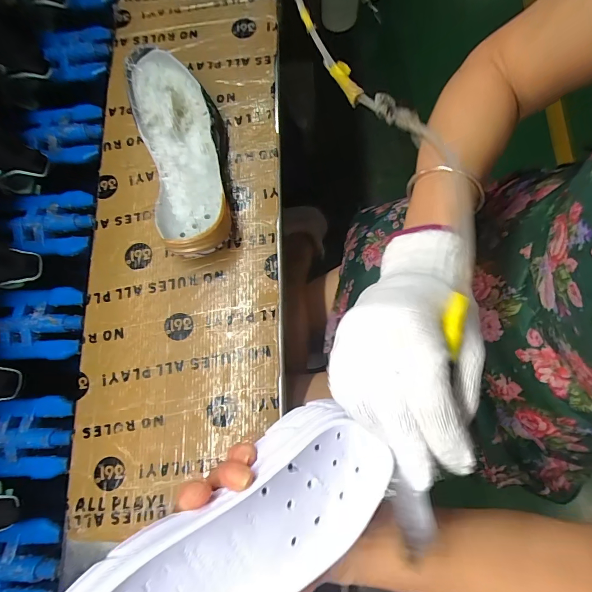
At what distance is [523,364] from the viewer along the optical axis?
1.127ft

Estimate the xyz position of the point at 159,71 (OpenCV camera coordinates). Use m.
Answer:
(-0.164, -0.269, 0.430)

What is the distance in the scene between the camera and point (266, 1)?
0.51 m

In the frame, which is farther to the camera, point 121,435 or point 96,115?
point 96,115

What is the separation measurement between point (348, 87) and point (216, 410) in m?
0.37

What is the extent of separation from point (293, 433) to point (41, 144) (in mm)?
559

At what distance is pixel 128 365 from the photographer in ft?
1.33

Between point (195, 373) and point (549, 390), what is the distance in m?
0.35

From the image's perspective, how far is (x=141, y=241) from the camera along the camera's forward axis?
44.2 cm

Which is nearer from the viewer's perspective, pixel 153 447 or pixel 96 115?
pixel 153 447

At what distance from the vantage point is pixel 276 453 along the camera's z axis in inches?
8.99

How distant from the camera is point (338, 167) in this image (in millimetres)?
1119

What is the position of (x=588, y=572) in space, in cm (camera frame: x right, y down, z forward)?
(20.0, 19.0, 24.5)

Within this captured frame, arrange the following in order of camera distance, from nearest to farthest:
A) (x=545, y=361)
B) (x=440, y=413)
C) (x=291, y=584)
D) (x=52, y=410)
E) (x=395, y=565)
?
(x=440, y=413), (x=291, y=584), (x=395, y=565), (x=545, y=361), (x=52, y=410)

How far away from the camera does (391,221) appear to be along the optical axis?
1.736ft

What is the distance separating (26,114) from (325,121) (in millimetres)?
652

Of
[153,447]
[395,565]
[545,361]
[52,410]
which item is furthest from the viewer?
[52,410]

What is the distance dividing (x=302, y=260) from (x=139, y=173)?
0.33 metres

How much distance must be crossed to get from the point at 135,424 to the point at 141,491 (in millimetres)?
69

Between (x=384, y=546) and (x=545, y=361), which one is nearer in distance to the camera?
(x=384, y=546)

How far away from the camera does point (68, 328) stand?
1.504ft

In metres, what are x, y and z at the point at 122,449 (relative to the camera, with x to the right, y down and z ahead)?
(-0.188, 0.166, 0.388)

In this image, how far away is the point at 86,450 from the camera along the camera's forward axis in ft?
1.28
